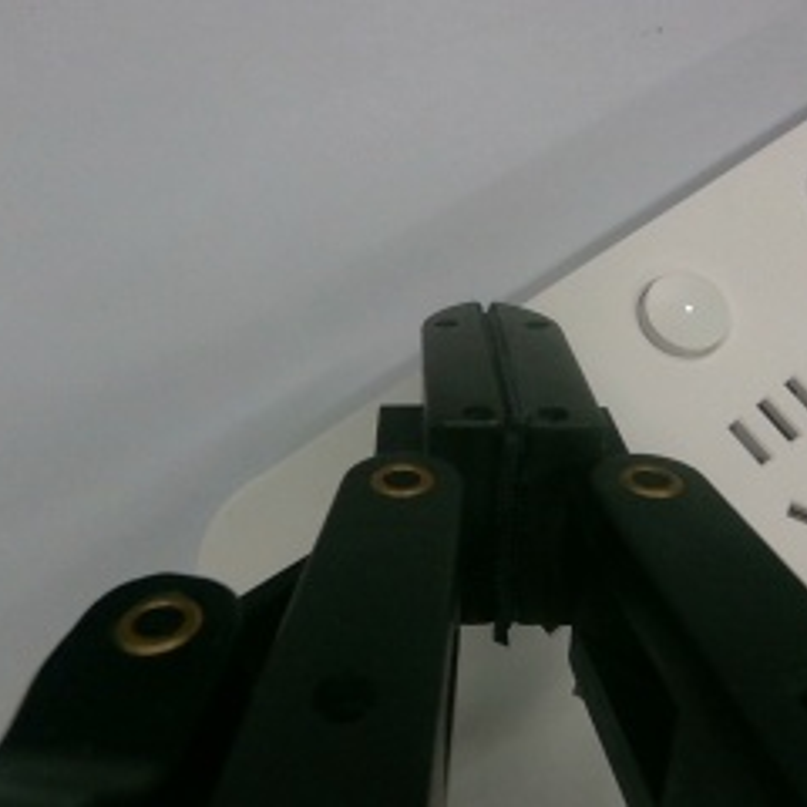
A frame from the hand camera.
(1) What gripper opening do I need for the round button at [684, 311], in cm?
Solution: 1.5 cm
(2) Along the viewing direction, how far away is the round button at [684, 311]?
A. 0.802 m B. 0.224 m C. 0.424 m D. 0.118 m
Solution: D
